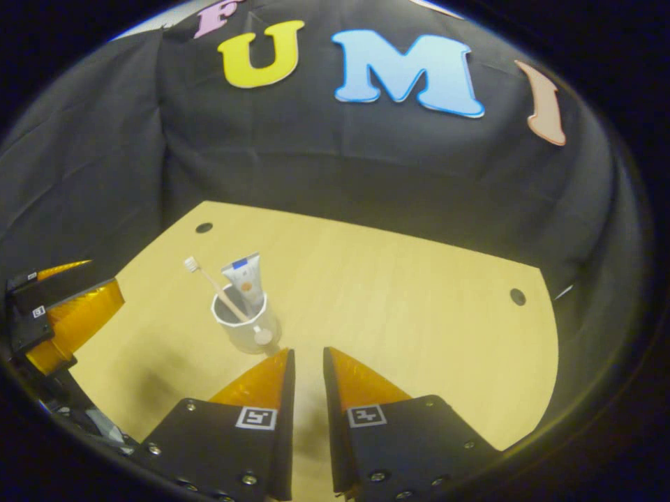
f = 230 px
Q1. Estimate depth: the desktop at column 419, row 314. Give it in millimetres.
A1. ~421mm.

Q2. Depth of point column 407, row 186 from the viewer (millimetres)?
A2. ~573mm.

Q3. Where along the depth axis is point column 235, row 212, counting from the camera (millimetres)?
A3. ~667mm.

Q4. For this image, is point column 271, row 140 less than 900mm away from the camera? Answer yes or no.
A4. Yes.

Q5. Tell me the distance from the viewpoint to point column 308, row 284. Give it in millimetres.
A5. ~447mm.

